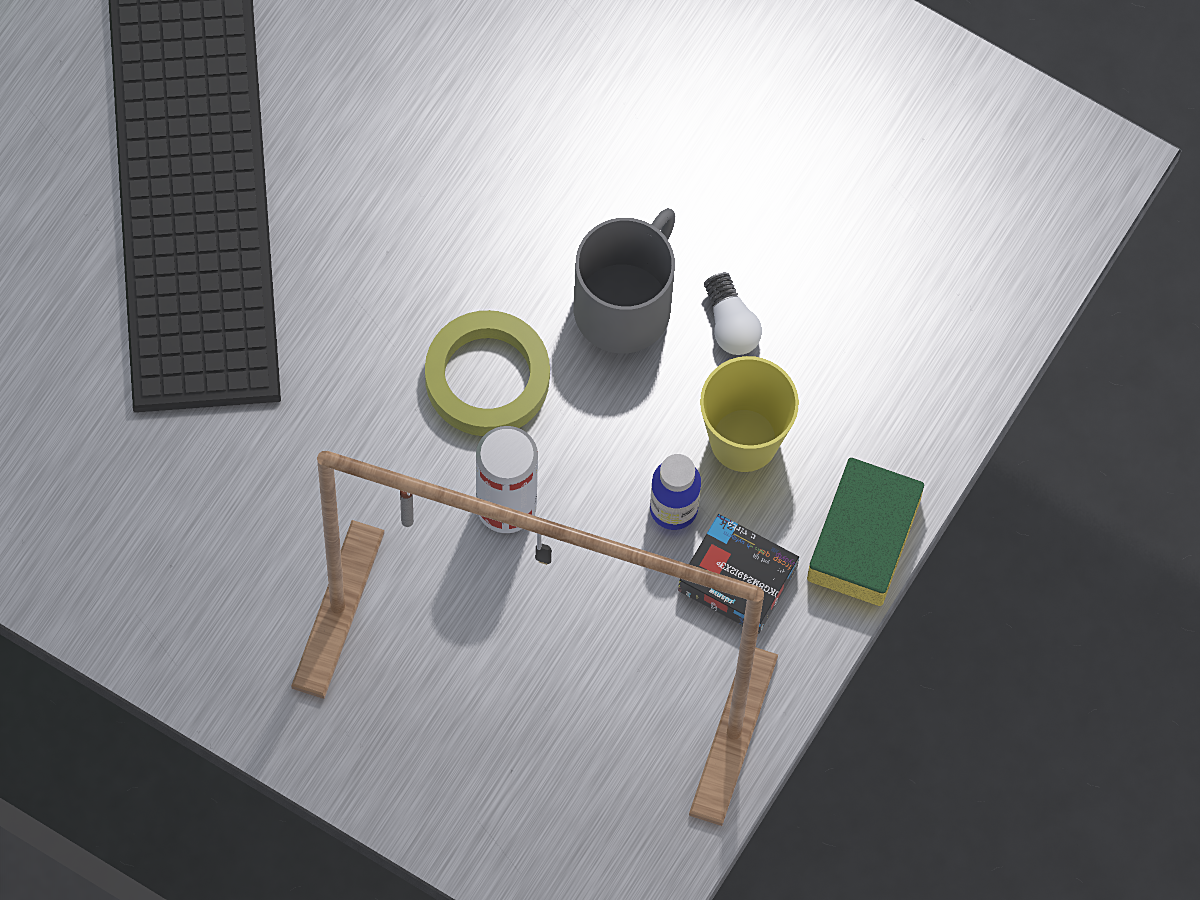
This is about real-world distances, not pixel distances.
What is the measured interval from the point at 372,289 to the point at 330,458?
19.51 inches

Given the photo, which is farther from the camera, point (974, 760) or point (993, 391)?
point (974, 760)

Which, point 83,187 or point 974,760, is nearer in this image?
point 83,187

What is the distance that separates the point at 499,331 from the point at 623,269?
13.0 centimetres

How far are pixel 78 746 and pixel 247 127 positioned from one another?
88.4 centimetres

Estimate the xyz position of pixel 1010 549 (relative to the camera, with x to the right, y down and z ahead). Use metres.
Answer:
(0.426, 0.103, 5.220)

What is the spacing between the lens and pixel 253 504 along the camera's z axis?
439.8 centimetres

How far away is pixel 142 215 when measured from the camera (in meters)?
4.472

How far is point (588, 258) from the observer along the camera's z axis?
174.37 inches

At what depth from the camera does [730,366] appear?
4359mm

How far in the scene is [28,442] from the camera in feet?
14.481

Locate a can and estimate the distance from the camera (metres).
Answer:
[507,473], 4.271 metres

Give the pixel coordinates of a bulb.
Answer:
(732,316)

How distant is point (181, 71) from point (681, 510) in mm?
619

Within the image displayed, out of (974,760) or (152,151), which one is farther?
(974,760)

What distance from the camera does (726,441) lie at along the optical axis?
432.8cm

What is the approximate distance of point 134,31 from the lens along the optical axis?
453.5 centimetres

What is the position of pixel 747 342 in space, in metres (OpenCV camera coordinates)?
(0.130, -0.095, 4.425)

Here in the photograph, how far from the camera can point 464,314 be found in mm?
4439
